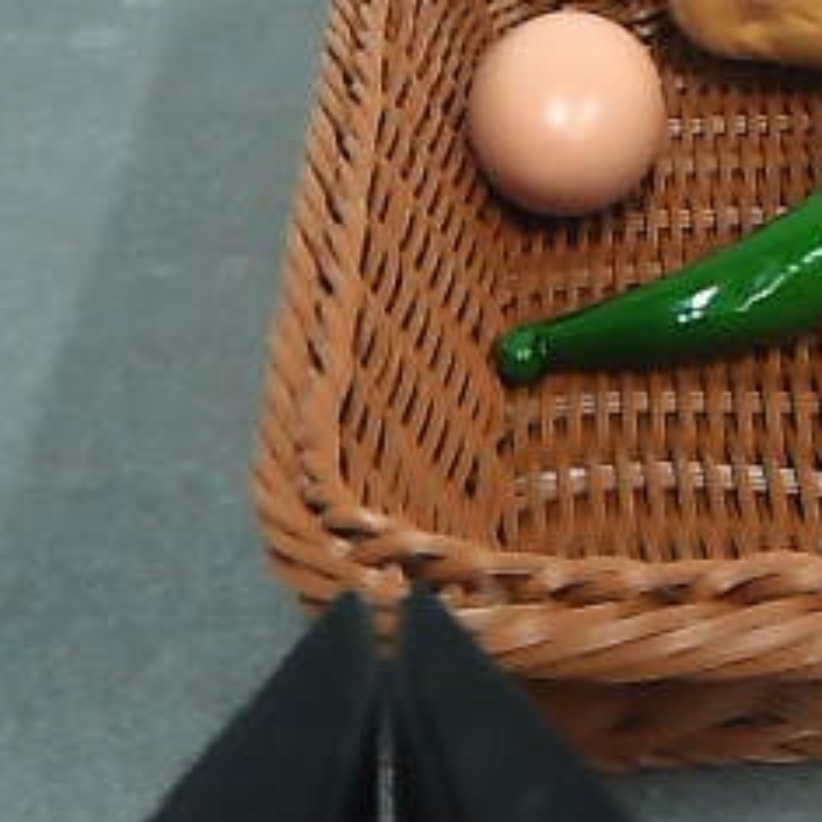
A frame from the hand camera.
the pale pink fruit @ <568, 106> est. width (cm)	4.4
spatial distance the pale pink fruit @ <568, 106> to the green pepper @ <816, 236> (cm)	6.0
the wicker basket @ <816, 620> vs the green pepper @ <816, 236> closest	wicker basket
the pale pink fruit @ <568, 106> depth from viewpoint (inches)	13.3
